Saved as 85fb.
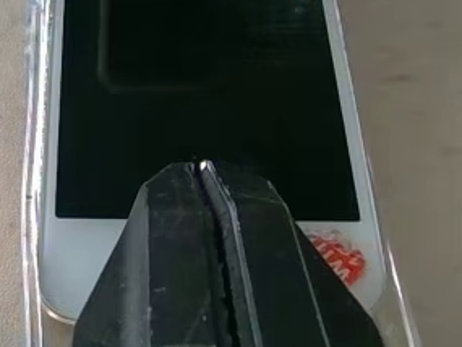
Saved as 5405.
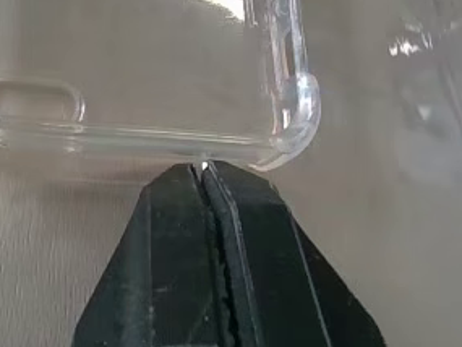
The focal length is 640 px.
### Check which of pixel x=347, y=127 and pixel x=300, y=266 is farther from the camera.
pixel x=347, y=127

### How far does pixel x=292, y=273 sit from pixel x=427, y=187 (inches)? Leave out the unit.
2.6

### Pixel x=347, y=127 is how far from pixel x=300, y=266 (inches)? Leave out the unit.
2.3

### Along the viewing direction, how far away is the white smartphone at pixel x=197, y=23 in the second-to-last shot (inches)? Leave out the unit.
4.8

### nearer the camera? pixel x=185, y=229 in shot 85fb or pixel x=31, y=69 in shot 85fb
pixel x=185, y=229 in shot 85fb

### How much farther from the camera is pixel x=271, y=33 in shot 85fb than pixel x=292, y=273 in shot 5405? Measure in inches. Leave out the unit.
2.2

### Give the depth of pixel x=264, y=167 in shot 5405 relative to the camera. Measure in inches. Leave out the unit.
4.5

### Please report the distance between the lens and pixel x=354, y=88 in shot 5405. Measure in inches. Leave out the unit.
4.9

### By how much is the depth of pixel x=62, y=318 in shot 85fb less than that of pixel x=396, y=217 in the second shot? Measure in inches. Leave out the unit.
1.0

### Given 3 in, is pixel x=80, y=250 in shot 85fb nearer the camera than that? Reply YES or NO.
NO.

